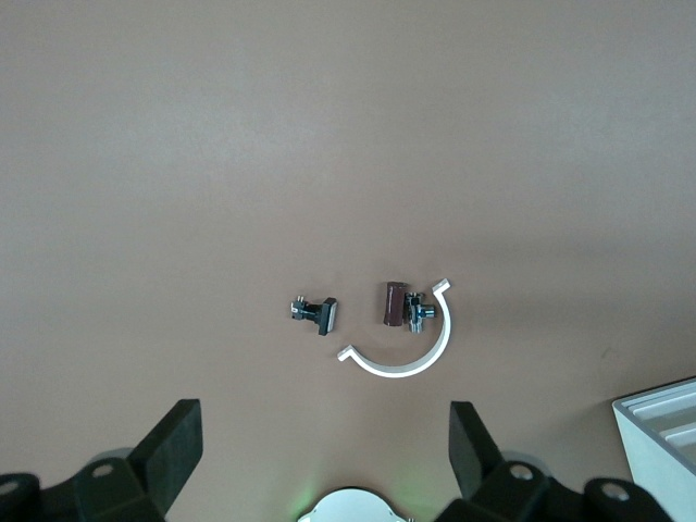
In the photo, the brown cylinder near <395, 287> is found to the right of the gripper.
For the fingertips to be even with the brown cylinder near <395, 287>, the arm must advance 44.0 cm.
